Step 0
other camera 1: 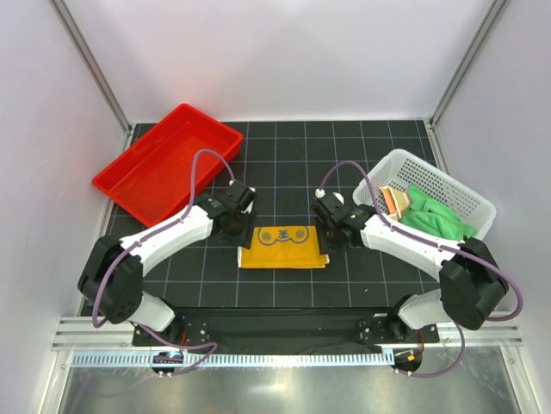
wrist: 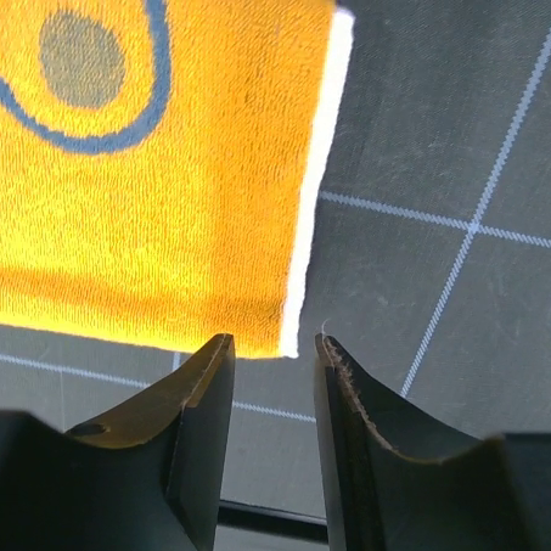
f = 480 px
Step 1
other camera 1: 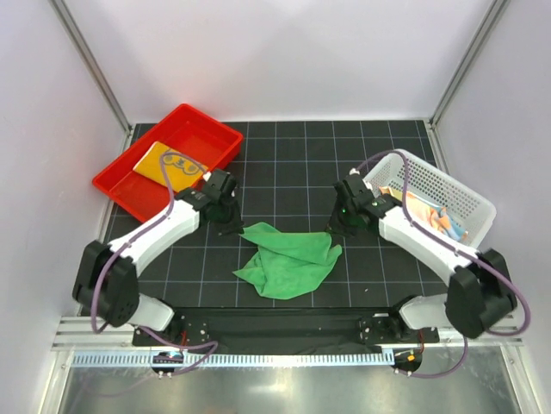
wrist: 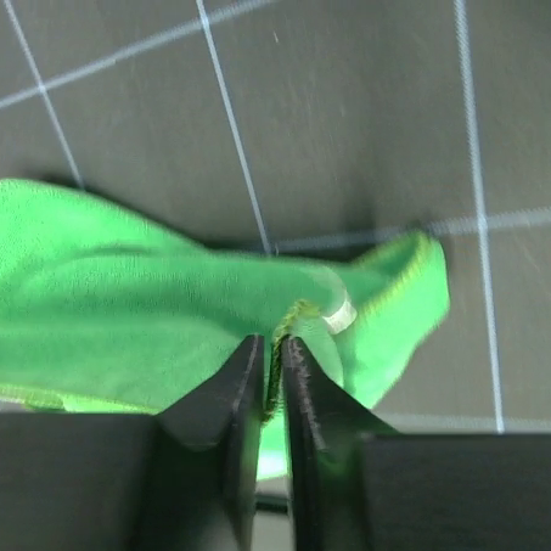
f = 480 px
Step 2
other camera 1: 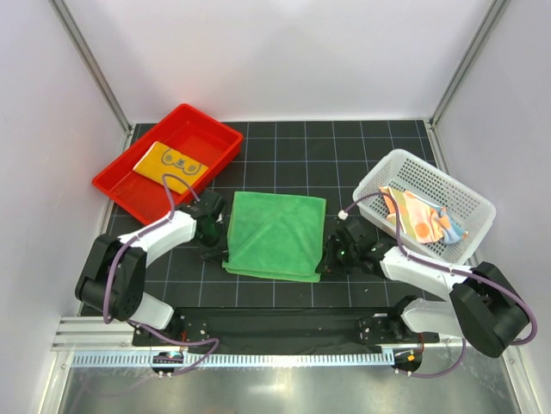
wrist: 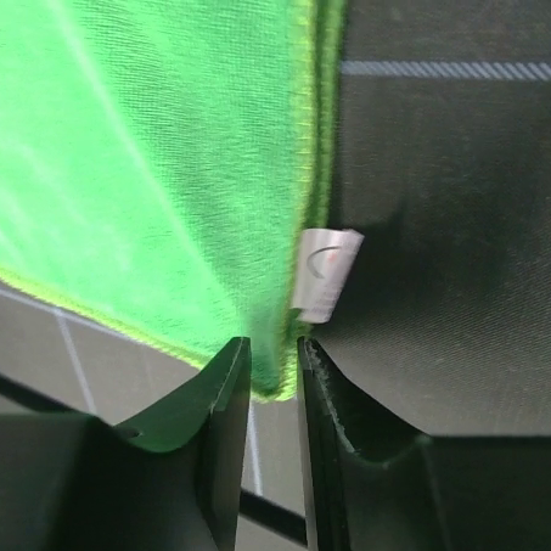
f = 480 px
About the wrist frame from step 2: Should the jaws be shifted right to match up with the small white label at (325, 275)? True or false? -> true
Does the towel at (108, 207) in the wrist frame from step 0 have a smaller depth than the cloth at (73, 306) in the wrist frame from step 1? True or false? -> true
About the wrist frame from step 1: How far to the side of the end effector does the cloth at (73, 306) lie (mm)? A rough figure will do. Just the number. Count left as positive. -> 110
